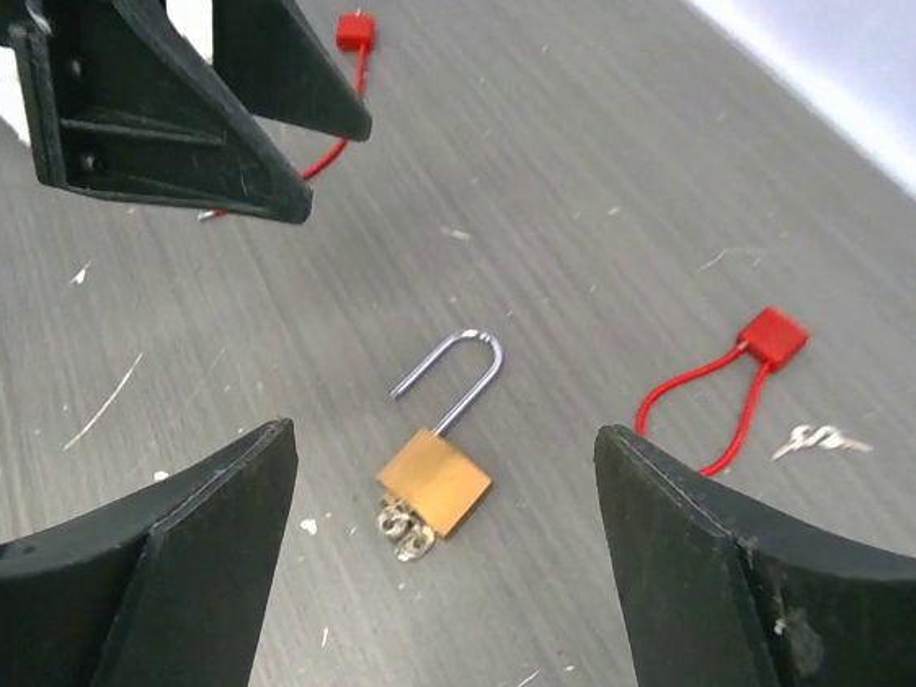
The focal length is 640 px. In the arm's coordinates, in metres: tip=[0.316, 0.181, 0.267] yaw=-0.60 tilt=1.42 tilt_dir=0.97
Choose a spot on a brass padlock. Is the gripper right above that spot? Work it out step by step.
Brass padlock: at (435, 483)
Where the gripper would land: (449, 618)
Gap right in the picture ≈ -0.010 m
Gap up in the picture ≈ 0.073 m
Picture right, in the arm's axes = (cos(yaw), sin(yaw)) = (cos(-0.60), sin(-0.60)) = (0.825, -0.565)
Picture up, in the arm's axes = (-sin(yaw), cos(yaw)) = (0.565, 0.825)
Move = gap right × picture right + gap up × picture up = -0.010 × (0.825, -0.565) + 0.073 × (0.565, 0.825) = (0.033, 0.066) m
Goal = tip + move = (0.316, 0.181) + (0.033, 0.066) = (0.349, 0.247) m
Length of the move = √(0.033² + 0.066²) = 0.074 m
Lined up (within 0.02 m)? 0.074 ≥ 0.02, so no
